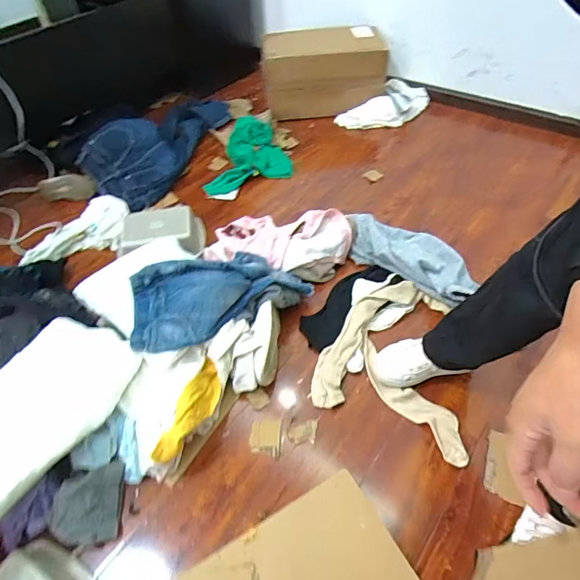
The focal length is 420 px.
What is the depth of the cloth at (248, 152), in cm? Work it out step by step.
Endpoints: (203, 189), (289, 155)
Actual size ~ 35.1 cm
Apparent size = sqrt((289 - 203)**2 + (189 - 155)**2) = 92 px
Depth = focal length * actual size / apparent size = 420 * 35.1 / 92 = 160.2 cm
